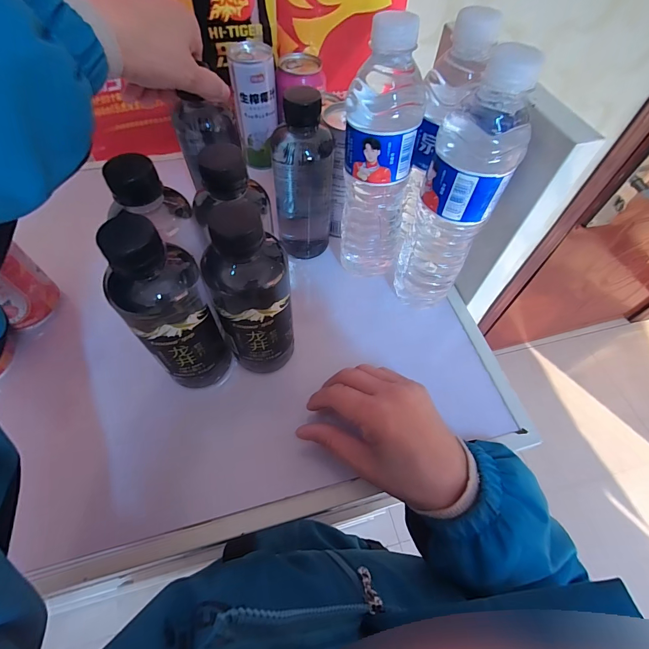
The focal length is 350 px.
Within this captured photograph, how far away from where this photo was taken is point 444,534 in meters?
0.245

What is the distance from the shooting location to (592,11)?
1.743 feet

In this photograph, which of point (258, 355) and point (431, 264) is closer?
point (258, 355)

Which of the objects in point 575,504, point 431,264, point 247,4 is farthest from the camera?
point 575,504

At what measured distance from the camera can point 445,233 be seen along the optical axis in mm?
310

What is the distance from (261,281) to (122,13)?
7.72 inches

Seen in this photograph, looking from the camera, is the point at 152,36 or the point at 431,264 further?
the point at 431,264

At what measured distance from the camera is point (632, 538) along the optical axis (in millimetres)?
1351

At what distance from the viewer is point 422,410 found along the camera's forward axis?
25.0cm

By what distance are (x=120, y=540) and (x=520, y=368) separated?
178.9 cm

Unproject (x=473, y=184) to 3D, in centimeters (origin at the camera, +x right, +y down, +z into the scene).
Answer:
(10.4, -9.8, 24.8)

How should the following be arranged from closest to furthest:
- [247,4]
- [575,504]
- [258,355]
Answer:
[258,355] < [247,4] < [575,504]

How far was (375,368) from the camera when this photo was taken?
11.44 inches

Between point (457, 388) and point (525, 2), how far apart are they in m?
0.569

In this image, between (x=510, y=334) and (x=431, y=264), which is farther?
(x=510, y=334)

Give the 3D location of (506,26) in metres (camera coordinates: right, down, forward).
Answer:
(0.272, -0.446, 0.530)

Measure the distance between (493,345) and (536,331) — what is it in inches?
8.14

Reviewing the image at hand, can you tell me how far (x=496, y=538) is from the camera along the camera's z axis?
0.241m

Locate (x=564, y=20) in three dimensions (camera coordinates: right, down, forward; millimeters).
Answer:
(361, -457, 532)

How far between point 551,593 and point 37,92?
0.341m

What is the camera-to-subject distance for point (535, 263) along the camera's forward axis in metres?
1.108

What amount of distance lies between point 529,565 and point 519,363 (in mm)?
1637

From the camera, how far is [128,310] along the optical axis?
226 millimetres
